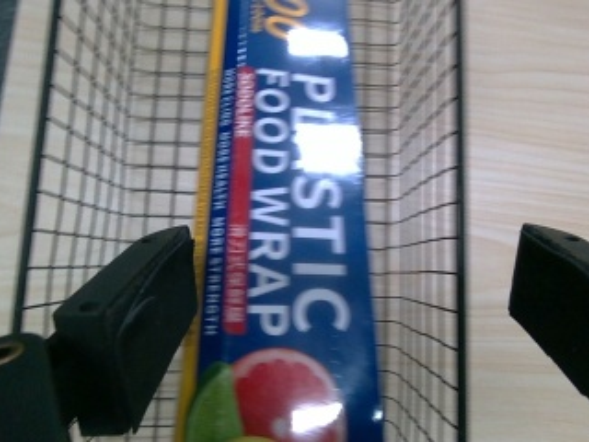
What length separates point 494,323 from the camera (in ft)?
0.71

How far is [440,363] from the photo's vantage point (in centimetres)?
21.3

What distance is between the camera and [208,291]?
3.74 inches

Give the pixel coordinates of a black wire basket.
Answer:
[426,185]

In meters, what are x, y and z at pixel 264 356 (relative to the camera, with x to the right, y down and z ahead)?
(-0.007, 0.033, 0.098)

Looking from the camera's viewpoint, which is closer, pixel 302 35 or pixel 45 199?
pixel 302 35

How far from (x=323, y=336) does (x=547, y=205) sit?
0.629 ft

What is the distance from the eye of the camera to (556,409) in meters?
0.21

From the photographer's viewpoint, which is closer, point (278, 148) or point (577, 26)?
point (278, 148)

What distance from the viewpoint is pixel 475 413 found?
21.1cm

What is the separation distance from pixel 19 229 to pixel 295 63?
6.70 inches

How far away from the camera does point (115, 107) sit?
21.7 centimetres

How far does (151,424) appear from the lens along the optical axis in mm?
203

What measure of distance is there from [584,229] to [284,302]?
21.3cm

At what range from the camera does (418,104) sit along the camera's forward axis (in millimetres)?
222

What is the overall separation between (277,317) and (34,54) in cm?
21.1

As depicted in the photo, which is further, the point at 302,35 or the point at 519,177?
the point at 519,177

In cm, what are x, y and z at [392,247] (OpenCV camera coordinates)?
(5.4, 1.5, 21.8)
